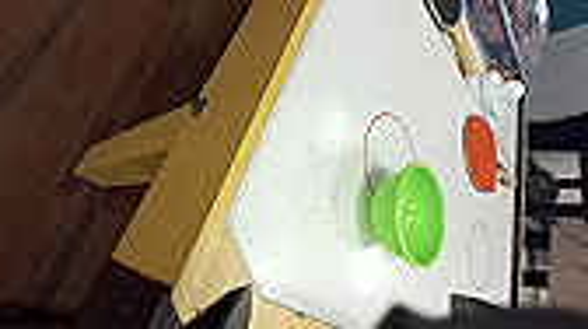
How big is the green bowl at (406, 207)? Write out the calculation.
Physical size ≈ 9.3 cm
Edges: (406, 166), (406, 260)
Size in pixels = 260 − 166 = 94 px
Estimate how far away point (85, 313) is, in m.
0.25
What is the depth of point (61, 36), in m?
0.85
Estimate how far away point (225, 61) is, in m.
0.38
